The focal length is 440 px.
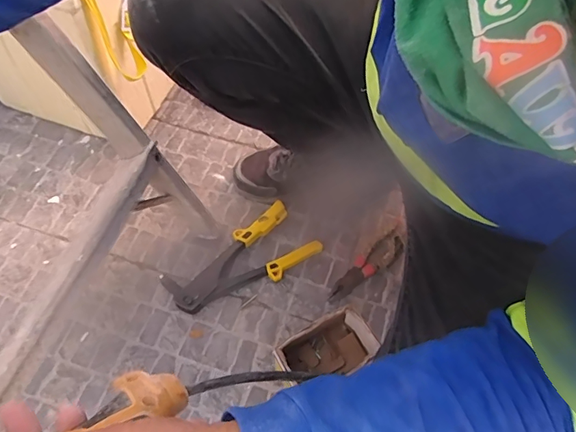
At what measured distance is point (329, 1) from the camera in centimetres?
44.3

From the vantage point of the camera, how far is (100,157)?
851 millimetres

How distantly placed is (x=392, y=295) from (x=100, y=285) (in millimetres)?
485

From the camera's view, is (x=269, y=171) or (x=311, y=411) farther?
(x=269, y=171)

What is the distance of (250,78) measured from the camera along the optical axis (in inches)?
18.11

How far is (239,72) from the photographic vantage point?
45.0 cm

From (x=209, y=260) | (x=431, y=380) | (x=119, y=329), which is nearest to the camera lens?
(x=431, y=380)

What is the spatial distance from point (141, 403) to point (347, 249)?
57.6 centimetres

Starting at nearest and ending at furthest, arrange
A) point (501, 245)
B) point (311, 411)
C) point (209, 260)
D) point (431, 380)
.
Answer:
point (311, 411), point (431, 380), point (501, 245), point (209, 260)

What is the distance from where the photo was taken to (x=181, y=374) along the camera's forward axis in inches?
25.79

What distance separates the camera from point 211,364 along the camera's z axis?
66.3cm

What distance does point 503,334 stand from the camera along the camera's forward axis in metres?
0.28

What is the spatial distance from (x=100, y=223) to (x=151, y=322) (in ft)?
0.69

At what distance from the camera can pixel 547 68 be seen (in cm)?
15.6

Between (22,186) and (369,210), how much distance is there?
0.65m

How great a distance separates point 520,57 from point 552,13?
0.053 ft

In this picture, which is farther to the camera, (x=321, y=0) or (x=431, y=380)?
(x=321, y=0)

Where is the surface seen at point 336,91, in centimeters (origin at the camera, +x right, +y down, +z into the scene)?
(5.2, -13.5, 47.2)

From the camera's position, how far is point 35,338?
1.402ft

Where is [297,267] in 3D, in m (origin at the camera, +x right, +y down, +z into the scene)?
(0.016, 0.090, 0.762)

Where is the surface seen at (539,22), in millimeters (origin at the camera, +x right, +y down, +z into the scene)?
(89, -68, 155)

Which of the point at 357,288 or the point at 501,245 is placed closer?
the point at 501,245

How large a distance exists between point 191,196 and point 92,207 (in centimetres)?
24.5
